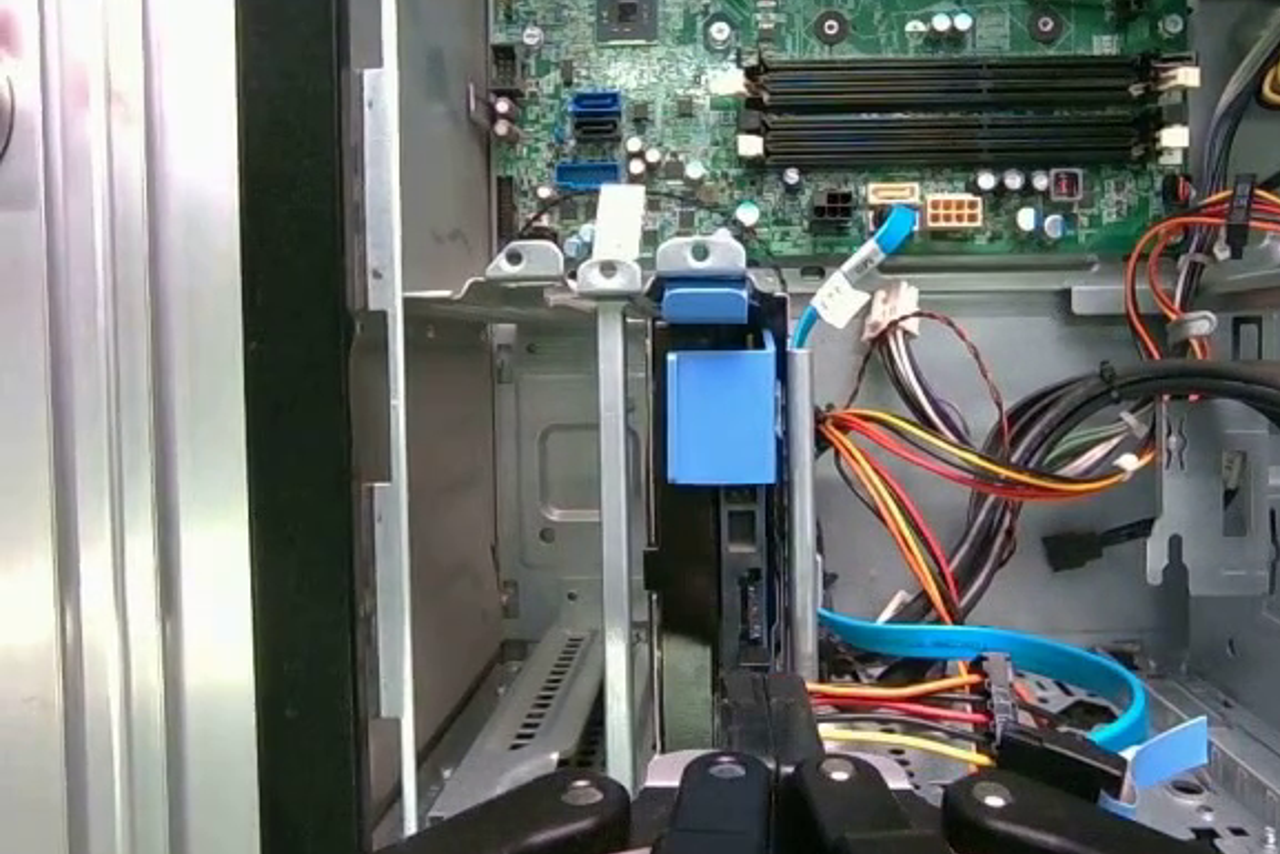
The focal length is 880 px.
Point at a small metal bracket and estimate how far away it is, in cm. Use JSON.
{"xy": [529, 260], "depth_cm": 16.9}
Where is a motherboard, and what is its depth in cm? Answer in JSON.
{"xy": [781, 27], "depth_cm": 30.6}
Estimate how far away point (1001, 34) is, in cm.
30.5
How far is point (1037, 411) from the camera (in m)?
0.278
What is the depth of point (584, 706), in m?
0.244
